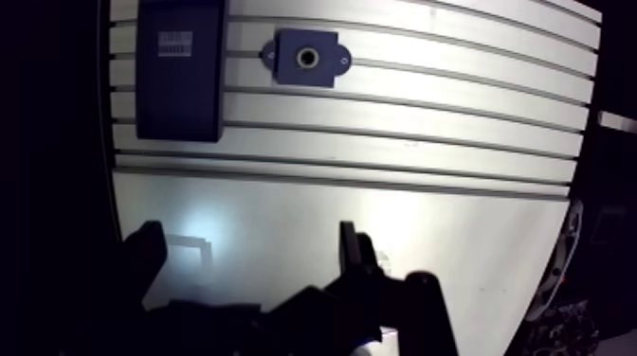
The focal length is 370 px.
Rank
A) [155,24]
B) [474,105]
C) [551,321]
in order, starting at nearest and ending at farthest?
[155,24]
[474,105]
[551,321]

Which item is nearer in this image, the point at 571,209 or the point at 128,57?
the point at 128,57

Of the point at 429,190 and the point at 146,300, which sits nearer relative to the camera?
the point at 429,190

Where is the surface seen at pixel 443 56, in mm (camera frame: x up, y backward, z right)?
(188, -472, 183)

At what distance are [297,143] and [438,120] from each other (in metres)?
0.211

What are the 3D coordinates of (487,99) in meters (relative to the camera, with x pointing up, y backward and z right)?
(0.134, -0.496, 0.262)

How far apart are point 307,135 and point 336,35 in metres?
0.149

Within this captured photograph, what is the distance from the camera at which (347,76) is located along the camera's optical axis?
1.583 ft

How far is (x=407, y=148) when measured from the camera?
20.60 inches

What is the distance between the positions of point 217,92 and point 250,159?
4.54 inches

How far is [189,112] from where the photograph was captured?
0.488 metres

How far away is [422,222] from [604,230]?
6.483ft

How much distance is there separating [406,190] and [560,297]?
2.015m

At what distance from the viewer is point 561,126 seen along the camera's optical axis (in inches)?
20.28

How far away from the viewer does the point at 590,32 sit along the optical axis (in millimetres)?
446

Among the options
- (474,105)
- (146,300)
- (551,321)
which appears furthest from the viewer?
(551,321)

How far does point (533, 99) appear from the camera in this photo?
0.494 m

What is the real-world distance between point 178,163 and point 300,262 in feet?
0.814

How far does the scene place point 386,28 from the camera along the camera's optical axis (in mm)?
462

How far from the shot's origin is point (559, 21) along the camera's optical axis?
17.44 inches

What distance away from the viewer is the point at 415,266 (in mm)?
590

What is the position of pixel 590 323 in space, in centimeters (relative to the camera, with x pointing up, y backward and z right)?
(-87.5, -172.2, 177.5)

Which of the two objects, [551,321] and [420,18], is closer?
[420,18]
